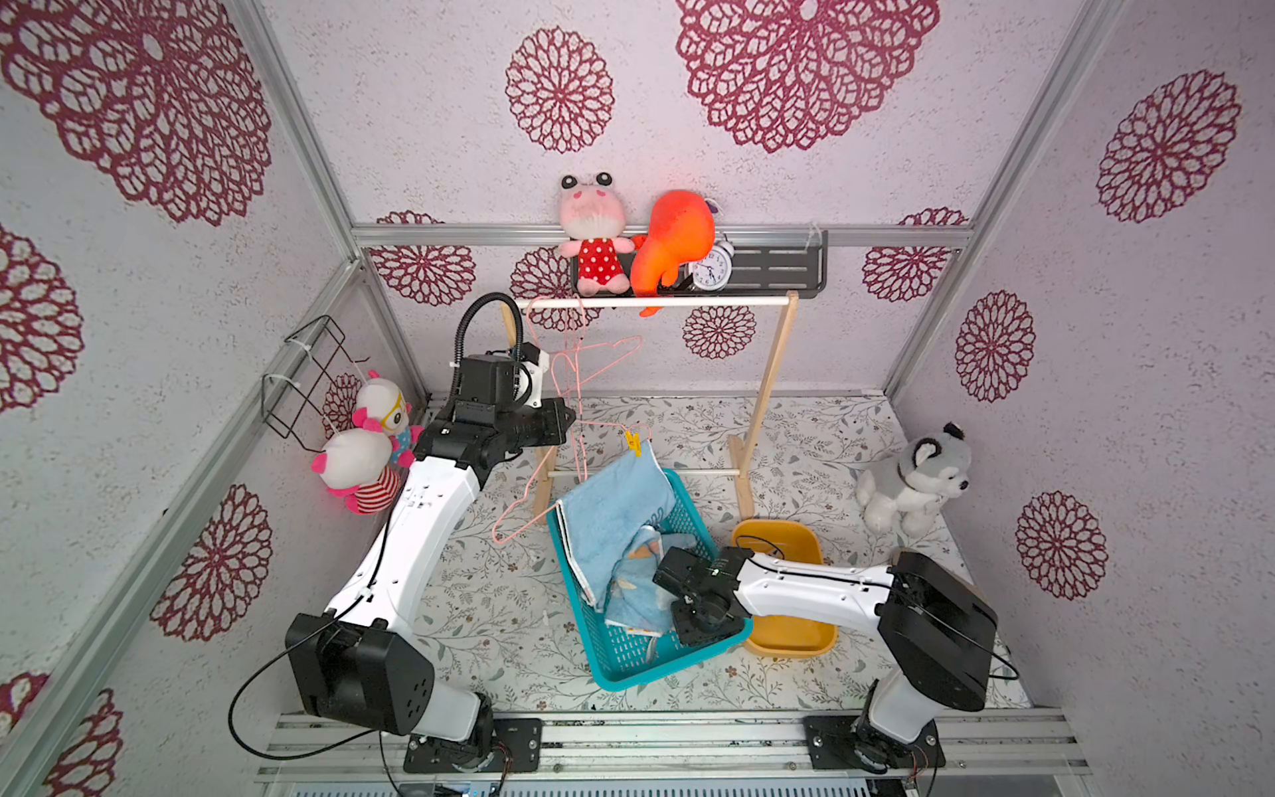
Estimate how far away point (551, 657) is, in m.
0.841
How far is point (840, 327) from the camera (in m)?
1.149
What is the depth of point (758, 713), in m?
0.790
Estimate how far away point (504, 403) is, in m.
0.612
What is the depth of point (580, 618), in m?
0.779
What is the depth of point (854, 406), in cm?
122.3
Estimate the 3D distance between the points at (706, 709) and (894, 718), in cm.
29.3
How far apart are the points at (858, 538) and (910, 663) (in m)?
0.549
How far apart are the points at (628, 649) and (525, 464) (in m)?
0.463
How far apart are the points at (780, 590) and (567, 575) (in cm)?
38.4
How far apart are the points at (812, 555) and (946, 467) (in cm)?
27.5
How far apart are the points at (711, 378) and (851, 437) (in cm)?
36.2
